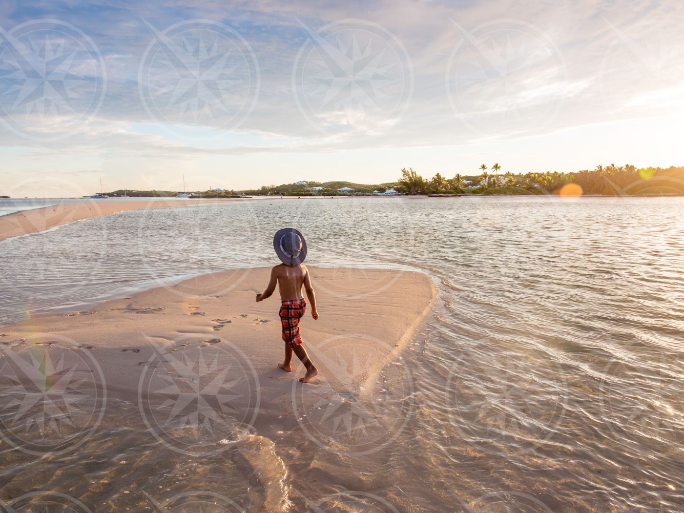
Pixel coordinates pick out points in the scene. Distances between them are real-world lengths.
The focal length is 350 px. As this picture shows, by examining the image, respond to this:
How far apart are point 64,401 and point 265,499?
3073 mm

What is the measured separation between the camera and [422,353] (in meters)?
6.06

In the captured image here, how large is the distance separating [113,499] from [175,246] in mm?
17561

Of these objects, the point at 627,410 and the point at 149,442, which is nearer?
the point at 149,442

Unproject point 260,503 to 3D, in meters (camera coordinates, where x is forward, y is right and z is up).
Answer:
(2.95, -0.68, -2.06)

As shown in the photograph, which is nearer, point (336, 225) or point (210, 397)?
point (210, 397)

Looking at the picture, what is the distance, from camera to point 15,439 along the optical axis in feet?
12.0

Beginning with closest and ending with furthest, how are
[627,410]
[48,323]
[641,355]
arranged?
[627,410] → [641,355] → [48,323]

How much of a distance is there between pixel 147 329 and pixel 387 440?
4946 mm

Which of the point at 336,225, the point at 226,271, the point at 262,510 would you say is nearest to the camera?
the point at 262,510

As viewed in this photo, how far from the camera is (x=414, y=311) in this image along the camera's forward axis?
26.9 ft

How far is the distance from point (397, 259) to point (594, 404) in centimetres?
1091

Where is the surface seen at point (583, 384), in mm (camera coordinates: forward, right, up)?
(5029, 3552, -1885)

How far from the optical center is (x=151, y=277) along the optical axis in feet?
37.5

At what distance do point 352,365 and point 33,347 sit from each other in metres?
5.06

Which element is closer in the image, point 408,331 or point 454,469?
point 454,469

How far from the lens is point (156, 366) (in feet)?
17.1

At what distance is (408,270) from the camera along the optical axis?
12.9 m

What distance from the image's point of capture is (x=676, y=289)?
9.84 meters

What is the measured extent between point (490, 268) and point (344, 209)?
175 ft

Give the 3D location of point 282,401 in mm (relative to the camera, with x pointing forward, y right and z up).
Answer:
(4495, -757, -1846)

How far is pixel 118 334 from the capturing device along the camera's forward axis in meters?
6.27

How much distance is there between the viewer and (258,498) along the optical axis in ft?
9.80
